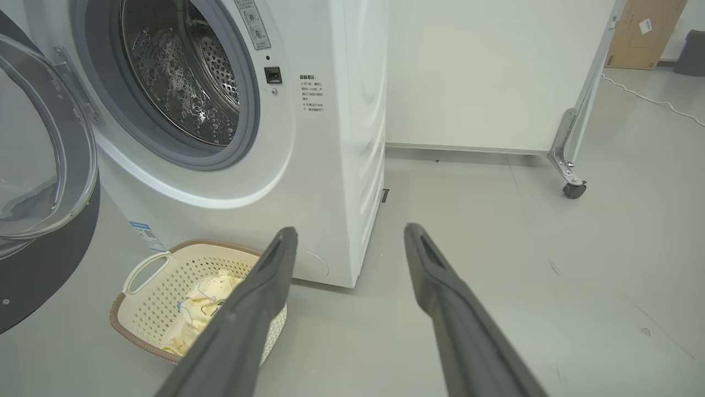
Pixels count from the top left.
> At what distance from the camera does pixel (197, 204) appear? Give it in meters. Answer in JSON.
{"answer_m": 0.558}
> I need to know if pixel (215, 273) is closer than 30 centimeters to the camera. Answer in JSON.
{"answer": false}
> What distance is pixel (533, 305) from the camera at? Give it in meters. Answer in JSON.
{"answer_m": 0.577}
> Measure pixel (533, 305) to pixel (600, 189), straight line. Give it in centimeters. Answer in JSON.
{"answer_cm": 58.2}
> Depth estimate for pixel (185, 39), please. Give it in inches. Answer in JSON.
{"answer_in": 23.8}
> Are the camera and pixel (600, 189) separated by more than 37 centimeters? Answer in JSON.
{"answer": true}
